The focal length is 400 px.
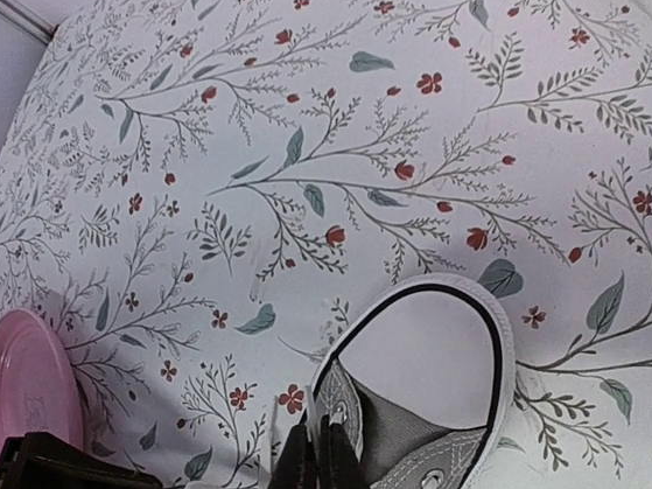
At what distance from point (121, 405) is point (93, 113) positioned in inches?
11.61

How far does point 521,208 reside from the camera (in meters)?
0.188

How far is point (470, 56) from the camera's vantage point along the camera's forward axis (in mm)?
218

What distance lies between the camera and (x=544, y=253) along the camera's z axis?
0.178 meters

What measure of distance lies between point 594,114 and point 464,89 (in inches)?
3.12

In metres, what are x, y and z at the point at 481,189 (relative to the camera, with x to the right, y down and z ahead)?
(0.082, -0.029, 0.198)

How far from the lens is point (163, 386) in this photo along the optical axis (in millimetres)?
240

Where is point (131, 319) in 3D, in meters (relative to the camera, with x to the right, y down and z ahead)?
(-0.142, 0.055, 0.264)

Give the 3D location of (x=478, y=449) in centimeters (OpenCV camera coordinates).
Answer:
(5.9, 7.9, 13.1)

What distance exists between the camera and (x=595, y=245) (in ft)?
0.554

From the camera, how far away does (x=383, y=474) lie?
0.447 ft

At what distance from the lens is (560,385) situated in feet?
0.525

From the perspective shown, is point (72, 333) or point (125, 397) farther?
point (72, 333)

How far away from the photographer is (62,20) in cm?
50.4

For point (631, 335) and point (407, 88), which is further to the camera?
point (407, 88)

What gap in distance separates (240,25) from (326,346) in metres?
0.270

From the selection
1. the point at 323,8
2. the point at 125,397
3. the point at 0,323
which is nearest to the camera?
the point at 125,397

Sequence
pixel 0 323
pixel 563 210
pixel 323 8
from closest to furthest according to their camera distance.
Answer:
pixel 563 210 < pixel 323 8 < pixel 0 323

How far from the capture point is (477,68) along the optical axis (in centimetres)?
21.4

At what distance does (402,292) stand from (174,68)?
0.961 ft

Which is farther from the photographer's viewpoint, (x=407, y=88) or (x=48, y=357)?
(x=48, y=357)

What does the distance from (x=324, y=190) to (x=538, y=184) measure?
121mm

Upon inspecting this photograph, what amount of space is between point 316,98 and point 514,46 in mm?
135
